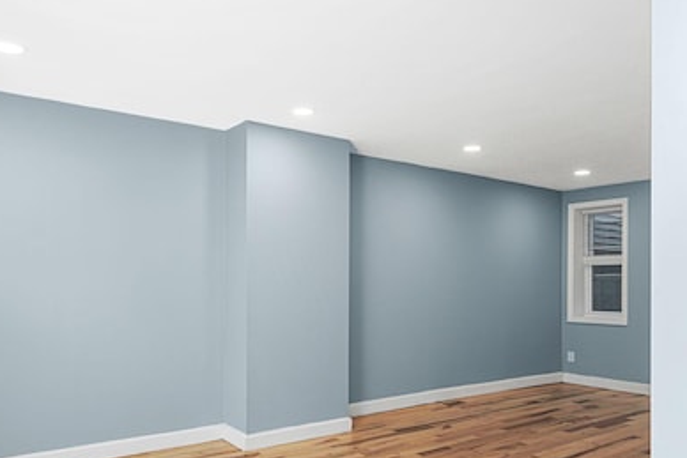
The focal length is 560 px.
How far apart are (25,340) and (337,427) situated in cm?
251

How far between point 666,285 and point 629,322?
20.7 feet

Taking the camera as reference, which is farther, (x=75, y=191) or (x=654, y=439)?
(x=75, y=191)

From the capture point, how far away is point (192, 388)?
4.31 metres

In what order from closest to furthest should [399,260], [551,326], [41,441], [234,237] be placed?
[41,441] < [234,237] < [399,260] < [551,326]

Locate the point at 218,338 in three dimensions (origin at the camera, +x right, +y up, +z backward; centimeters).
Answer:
(-102, -90, -449)

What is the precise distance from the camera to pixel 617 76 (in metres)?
3.58

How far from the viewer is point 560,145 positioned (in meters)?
5.28

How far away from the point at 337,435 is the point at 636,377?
13.3ft

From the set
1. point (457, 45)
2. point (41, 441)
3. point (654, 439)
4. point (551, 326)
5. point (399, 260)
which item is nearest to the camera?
point (654, 439)

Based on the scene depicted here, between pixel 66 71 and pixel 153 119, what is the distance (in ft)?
3.31

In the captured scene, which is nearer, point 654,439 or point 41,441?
point 654,439

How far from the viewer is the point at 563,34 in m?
2.96

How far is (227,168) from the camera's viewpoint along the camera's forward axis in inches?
183

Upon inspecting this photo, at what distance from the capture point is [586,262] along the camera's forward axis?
7586 mm

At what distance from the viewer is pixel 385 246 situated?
18.8ft

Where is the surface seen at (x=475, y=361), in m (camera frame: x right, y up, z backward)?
(1.50, -1.54, -6.44)

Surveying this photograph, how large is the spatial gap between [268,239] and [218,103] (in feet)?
3.56

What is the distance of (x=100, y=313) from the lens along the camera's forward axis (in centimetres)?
394

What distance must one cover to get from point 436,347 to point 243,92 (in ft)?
11.8

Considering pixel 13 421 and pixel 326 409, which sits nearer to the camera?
pixel 13 421

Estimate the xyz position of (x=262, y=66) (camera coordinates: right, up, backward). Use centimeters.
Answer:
(-47, 92, -331)

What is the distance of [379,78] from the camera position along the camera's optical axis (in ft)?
11.6
